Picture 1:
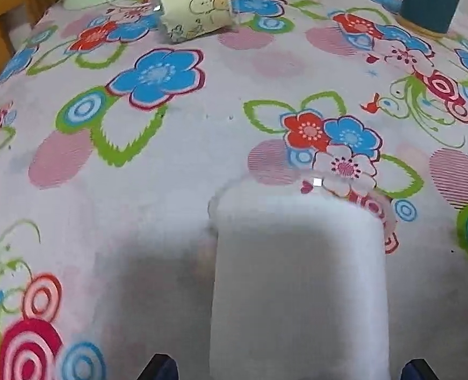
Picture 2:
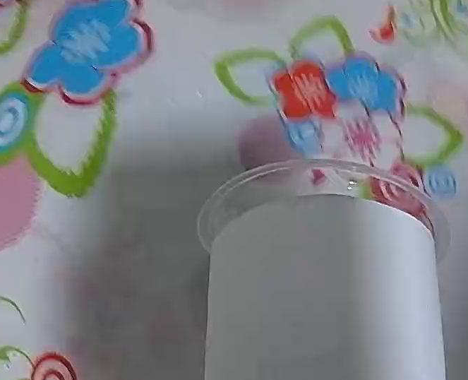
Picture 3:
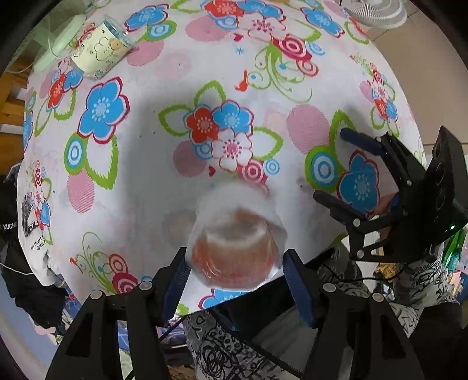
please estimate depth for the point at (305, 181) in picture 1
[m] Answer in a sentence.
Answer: It's 0.19 m away.
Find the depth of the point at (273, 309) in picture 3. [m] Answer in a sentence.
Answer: The depth is 0.39 m.
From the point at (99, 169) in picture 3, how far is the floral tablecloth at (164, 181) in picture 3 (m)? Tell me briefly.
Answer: Best guess: 0.09 m.
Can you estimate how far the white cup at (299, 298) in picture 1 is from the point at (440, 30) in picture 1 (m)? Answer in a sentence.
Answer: That's roughly 0.39 m.
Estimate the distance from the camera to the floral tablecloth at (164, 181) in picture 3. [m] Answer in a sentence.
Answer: I'd say 0.17 m.
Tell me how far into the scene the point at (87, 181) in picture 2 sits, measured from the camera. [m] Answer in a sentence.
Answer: The point at (87, 181) in picture 2 sits about 0.22 m away.
